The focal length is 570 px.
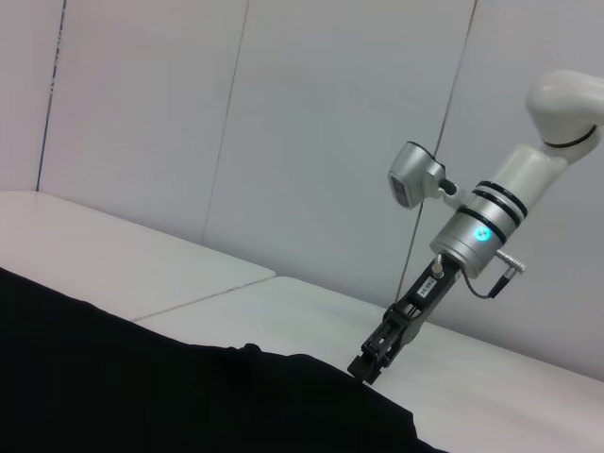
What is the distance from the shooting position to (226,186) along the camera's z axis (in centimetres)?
96.1

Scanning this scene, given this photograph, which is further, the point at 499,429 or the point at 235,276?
the point at 235,276

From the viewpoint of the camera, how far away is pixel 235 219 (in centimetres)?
96.1

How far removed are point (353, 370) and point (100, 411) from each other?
0.240 m

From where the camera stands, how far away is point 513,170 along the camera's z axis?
0.548 meters

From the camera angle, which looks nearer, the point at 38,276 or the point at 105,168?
the point at 38,276

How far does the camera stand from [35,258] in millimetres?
736

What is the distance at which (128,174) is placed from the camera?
103.1 cm

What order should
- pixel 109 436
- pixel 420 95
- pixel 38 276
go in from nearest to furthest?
pixel 109 436, pixel 38 276, pixel 420 95

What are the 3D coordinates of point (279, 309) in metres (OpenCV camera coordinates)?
(-0.021, 0.105, 0.756)

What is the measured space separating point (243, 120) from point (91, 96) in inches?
12.15

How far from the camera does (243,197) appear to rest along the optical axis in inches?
37.46

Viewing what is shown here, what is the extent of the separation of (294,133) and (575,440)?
0.564m

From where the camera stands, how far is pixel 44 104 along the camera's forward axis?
105.9 cm

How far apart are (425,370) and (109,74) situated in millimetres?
739

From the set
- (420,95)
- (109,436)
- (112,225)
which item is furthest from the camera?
(112,225)

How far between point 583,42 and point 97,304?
67.5cm

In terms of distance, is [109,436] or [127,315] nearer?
[109,436]

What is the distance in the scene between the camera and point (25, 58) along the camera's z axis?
3.300 feet

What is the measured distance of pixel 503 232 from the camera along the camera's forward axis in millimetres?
536

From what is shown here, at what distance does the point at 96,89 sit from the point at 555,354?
860 mm

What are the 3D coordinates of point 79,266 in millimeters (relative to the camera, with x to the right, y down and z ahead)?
(-278, 48, 745)

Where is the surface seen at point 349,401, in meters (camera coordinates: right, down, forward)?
(0.048, 0.153, 0.512)
